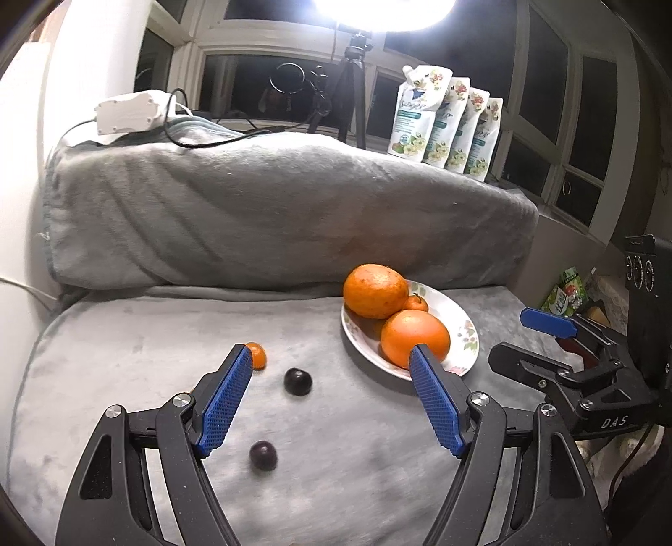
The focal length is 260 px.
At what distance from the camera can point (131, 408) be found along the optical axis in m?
0.166

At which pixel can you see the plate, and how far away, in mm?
(466, 331), 304 mm

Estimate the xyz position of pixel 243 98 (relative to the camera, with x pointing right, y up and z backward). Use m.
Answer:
(-0.425, 0.880, -0.983)

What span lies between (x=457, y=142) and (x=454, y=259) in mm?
294

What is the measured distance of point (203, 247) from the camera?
0.274 metres

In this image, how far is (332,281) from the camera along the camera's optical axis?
353mm

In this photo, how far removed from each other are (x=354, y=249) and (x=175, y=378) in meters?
0.255

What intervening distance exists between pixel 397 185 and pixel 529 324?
216 millimetres

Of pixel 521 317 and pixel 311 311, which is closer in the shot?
pixel 521 317

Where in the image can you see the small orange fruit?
(257, 355)

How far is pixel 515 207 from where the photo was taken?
0.374 metres

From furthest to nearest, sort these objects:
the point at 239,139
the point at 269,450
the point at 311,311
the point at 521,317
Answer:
1. the point at 311,311
2. the point at 239,139
3. the point at 521,317
4. the point at 269,450

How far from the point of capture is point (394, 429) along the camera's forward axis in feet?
0.690

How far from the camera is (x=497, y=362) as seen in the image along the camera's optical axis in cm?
12.3

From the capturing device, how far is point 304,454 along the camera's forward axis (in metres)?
0.181

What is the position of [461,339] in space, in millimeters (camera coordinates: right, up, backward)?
(169, -78, -298)

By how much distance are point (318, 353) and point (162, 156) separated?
10.95 inches

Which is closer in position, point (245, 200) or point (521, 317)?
point (521, 317)

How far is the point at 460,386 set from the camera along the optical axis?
0.271ft
